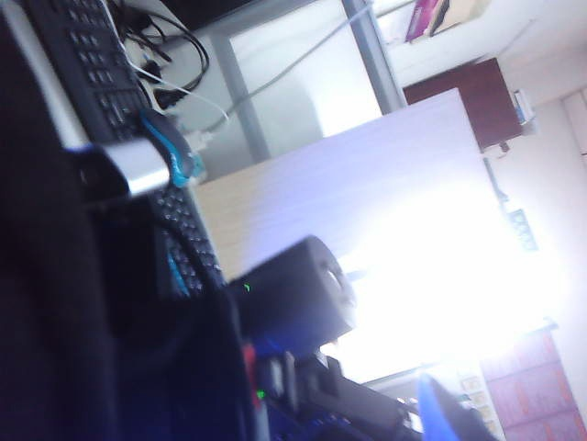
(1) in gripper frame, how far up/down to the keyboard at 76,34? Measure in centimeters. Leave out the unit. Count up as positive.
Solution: 4
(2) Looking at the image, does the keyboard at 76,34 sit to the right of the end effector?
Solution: No.
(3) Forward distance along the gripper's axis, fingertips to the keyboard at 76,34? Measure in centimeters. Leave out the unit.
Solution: 38
